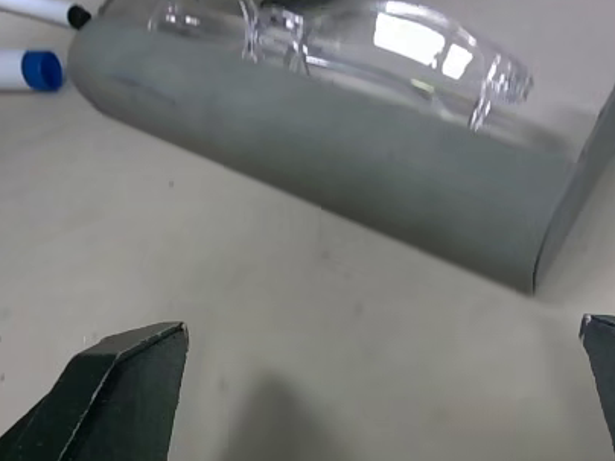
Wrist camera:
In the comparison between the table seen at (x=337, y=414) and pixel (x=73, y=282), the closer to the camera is the table seen at (x=337, y=414).
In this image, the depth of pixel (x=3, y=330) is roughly 5.4 in.
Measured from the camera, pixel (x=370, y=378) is 4.7 in away.
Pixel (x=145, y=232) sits 6.2 in from the camera.
